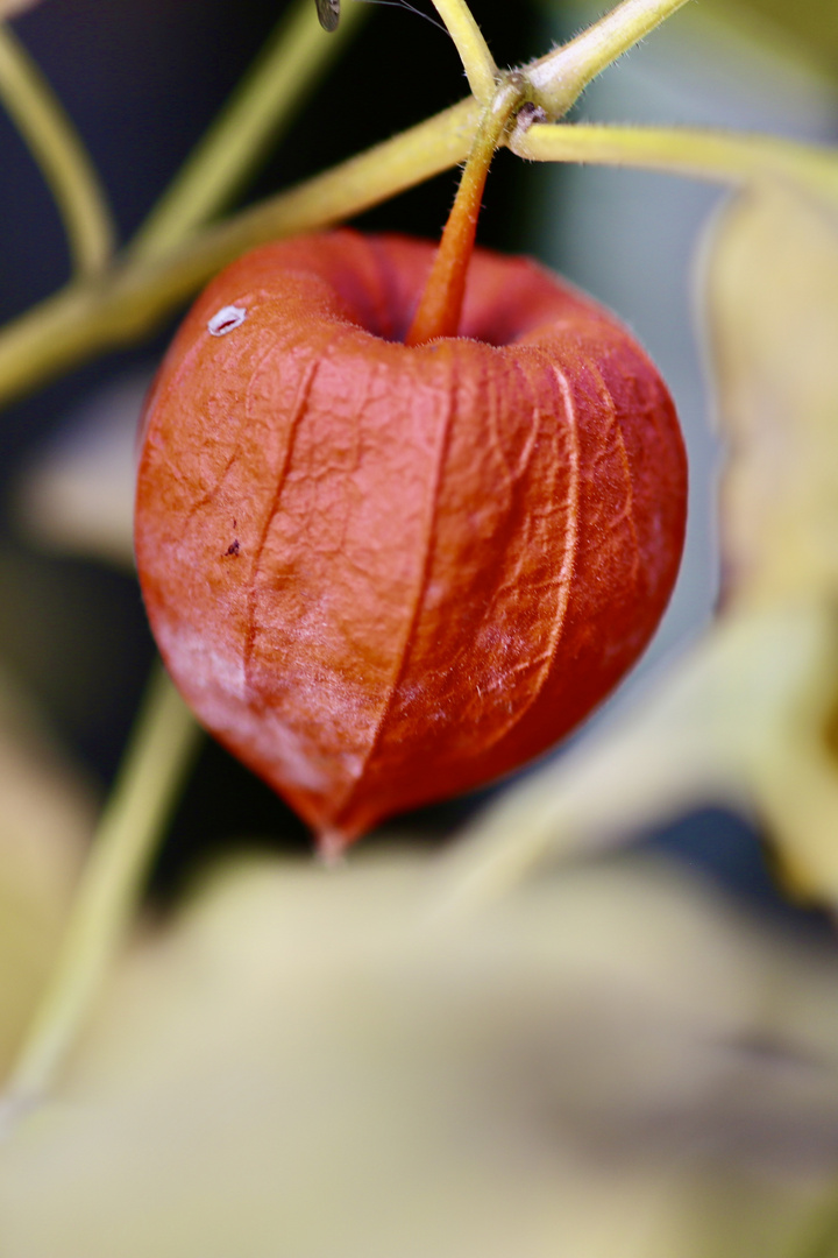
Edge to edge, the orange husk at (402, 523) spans 0.043 metres.
